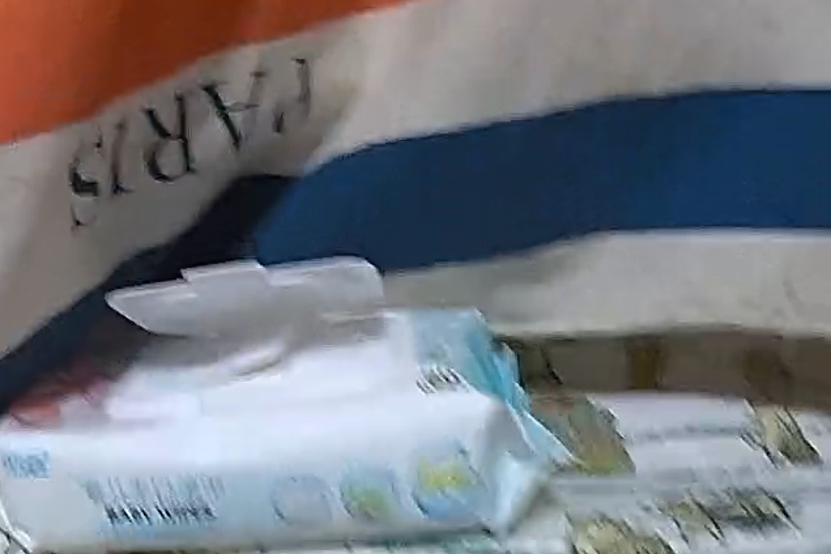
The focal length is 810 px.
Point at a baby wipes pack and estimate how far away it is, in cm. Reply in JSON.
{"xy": [273, 408], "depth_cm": 26.6}
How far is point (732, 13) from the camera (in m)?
0.298
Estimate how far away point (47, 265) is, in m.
0.242
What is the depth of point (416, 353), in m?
0.295
